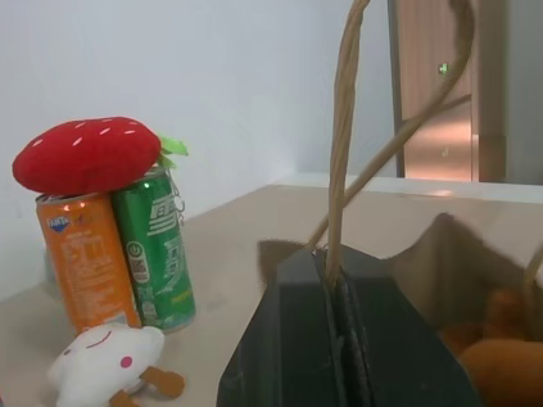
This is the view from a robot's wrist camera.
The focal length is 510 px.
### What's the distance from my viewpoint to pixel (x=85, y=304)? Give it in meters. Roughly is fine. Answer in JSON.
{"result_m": 0.40}

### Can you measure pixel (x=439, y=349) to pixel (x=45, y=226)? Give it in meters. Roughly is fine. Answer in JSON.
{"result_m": 0.38}

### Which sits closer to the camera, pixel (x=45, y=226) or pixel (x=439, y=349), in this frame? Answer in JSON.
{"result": "pixel (x=439, y=349)"}

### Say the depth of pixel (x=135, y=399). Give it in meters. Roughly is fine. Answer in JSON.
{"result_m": 0.35}

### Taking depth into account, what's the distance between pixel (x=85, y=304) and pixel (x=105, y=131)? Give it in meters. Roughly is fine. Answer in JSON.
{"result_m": 0.14}

